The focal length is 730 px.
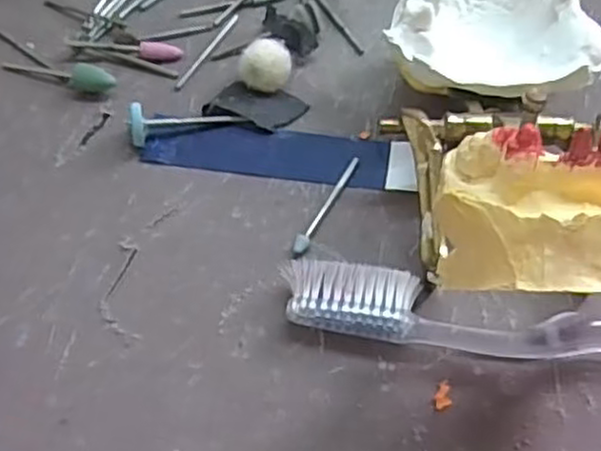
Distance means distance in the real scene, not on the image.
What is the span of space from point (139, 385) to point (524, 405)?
0.351ft

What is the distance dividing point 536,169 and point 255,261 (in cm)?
10.2

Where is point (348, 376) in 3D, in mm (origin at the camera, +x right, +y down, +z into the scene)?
(13, 43, 208)

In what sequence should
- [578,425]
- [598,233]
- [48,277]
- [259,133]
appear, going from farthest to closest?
[259,133] → [48,277] → [578,425] → [598,233]

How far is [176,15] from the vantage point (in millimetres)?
296

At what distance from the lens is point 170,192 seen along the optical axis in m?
0.244

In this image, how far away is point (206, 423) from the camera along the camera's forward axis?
200 millimetres

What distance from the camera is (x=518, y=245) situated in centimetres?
15.2

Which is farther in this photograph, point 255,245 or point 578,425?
point 255,245

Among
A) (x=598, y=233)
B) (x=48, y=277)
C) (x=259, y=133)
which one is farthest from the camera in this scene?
(x=259, y=133)

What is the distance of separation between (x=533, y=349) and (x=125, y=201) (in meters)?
0.136

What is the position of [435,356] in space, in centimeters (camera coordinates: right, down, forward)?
(3.9, 3.8, 21.0)

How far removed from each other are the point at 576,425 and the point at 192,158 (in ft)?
0.482

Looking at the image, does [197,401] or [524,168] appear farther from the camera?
[197,401]

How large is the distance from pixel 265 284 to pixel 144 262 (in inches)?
1.52

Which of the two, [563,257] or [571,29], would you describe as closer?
[563,257]

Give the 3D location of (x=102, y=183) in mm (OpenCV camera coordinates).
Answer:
(-66, -14, 248)

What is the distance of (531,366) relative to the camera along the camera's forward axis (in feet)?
0.683

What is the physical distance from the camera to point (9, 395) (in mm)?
206

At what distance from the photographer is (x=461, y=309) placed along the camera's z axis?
0.717 feet

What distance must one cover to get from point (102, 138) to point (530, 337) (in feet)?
0.514

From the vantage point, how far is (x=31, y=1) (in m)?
0.299

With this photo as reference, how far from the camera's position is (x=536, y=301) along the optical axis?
0.219 meters
